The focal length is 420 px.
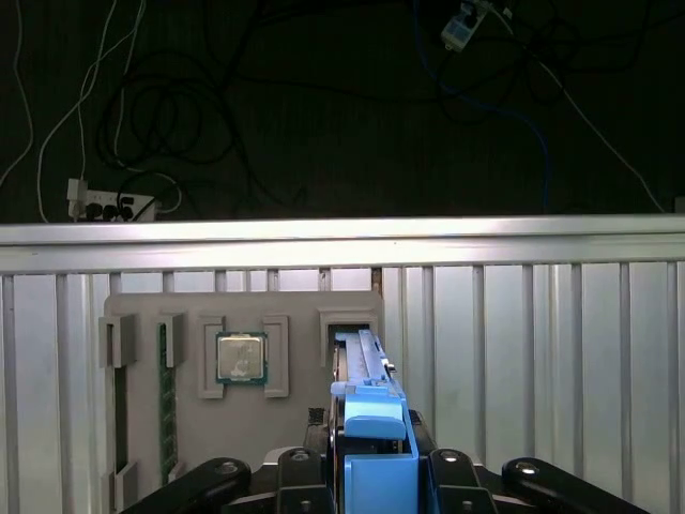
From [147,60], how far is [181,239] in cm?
105.1

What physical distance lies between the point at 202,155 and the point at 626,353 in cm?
106.8

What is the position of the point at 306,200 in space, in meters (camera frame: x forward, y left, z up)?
(1.146, 0.097, 0.167)

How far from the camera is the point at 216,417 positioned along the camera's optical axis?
315 mm

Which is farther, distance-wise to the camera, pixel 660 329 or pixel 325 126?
pixel 325 126

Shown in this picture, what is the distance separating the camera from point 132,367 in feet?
1.02

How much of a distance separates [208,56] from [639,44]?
119.8 centimetres

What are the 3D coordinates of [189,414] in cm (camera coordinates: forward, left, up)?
(31.4, 11.4, -11.4)

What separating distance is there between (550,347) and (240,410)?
24.6 cm

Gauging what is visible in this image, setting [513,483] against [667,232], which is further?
[667,232]

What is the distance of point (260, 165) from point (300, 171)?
10.8 centimetres

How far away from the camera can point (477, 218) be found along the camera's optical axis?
329 mm

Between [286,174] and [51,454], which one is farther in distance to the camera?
[286,174]

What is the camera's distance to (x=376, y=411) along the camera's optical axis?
0.12m

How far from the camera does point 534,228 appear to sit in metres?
0.33

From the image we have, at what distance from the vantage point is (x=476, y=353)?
0.33m

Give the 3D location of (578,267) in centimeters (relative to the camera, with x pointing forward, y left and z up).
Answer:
(33.5, -18.8, -0.4)

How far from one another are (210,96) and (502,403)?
1092 mm

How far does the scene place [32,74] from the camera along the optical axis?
1.13 metres

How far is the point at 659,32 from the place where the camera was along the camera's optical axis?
3.860ft

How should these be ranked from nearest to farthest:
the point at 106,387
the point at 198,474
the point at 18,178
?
the point at 198,474
the point at 106,387
the point at 18,178

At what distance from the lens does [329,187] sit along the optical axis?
1148mm

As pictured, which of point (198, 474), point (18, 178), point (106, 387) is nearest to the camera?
point (198, 474)
